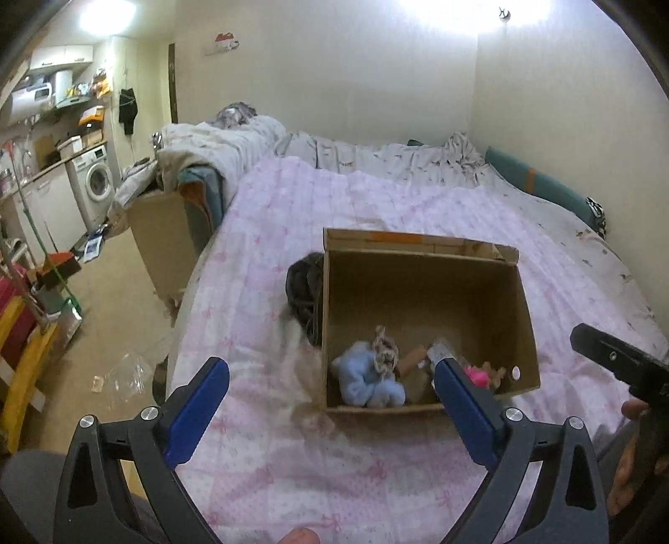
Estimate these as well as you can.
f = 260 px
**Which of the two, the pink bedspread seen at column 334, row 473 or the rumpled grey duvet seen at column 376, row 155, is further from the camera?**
Measured from the camera, the farther of the pink bedspread seen at column 334, row 473 and the rumpled grey duvet seen at column 376, row 155 is the rumpled grey duvet.

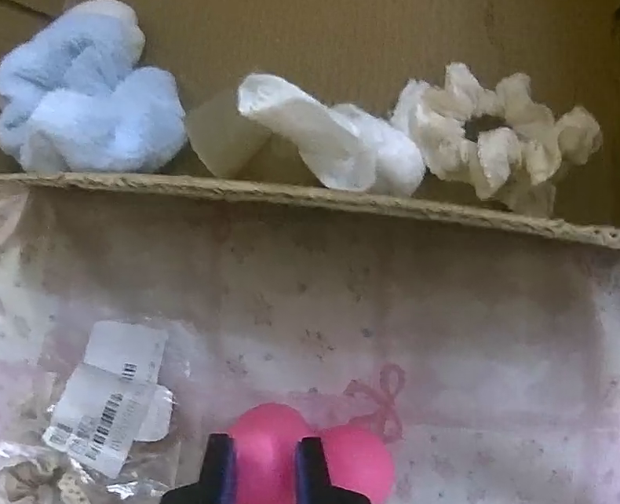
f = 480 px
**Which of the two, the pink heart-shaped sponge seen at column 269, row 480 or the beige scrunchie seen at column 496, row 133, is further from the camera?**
Measured from the camera, the farther of the pink heart-shaped sponge seen at column 269, row 480 and the beige scrunchie seen at column 496, row 133 is the beige scrunchie.

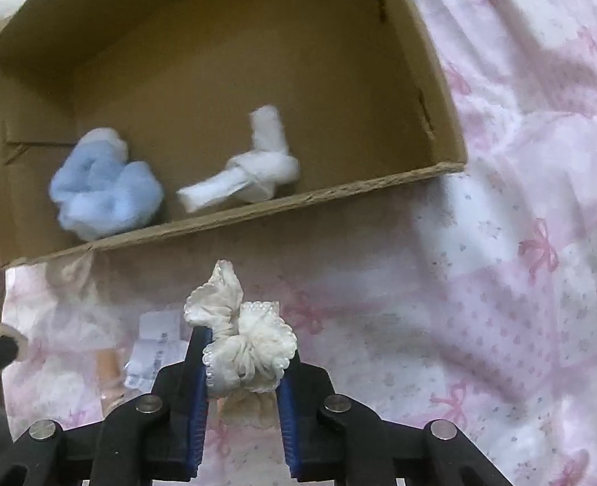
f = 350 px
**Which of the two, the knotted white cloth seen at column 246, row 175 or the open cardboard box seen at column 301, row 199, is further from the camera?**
Measured from the camera, the farther of the knotted white cloth seen at column 246, row 175 and the open cardboard box seen at column 301, row 199 is the knotted white cloth.

